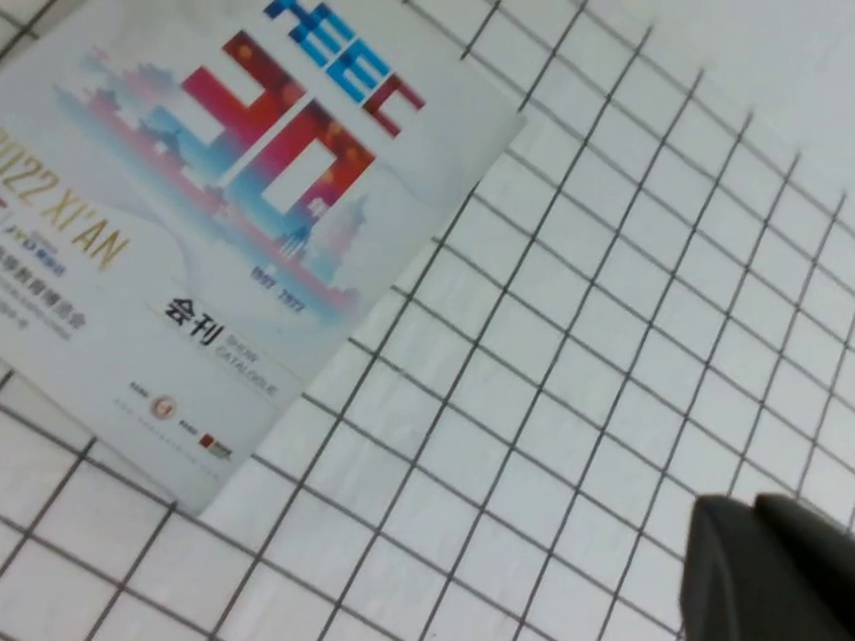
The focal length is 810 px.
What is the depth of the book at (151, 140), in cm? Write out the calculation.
Real span: about 21.7 cm
Opposite edges: (35, 42), (362, 318)
Apparent span = sqrt((362 - 35)^2 + (318 - 42)^2) = 428 px
Depth = focal length * real span / apparent span = 810 * 21.7 / 428 = 41.1 cm
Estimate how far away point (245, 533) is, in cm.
40.9
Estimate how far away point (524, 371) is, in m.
0.488
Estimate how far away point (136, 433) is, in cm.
38.9
